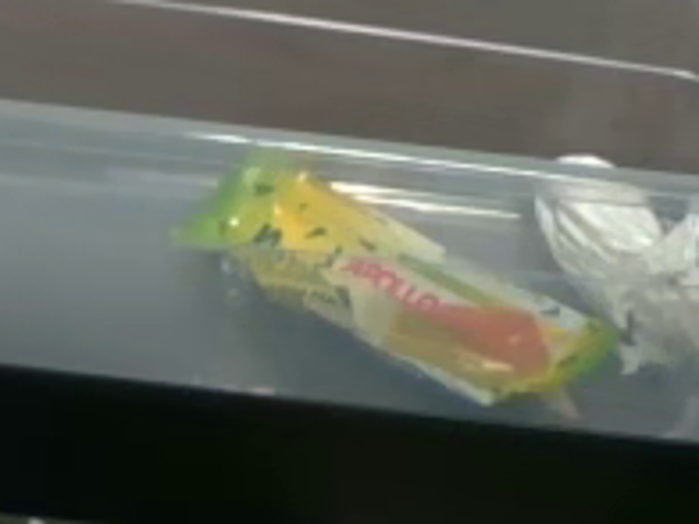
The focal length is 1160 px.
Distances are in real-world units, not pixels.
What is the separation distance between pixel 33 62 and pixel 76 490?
0.152 m

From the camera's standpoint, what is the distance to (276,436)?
28.2cm

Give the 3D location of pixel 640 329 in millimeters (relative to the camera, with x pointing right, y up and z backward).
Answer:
(74, -17, -287)

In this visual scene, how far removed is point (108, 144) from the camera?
0.843 ft

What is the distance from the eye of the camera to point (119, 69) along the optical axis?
1.264ft

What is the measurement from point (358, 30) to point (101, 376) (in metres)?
0.146

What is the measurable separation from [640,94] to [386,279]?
14.3 cm

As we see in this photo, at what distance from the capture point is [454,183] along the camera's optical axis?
0.257 meters

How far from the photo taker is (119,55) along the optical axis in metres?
0.382

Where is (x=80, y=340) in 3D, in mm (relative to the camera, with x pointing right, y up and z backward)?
(-62, -18, -297)

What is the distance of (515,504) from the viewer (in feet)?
0.938

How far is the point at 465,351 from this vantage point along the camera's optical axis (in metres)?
0.293

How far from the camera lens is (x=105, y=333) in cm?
29.6

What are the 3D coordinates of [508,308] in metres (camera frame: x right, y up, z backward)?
(0.039, -0.011, -0.283)

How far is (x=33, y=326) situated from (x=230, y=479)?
5.9 cm

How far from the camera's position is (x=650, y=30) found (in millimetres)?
361

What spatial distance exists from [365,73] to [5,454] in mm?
161
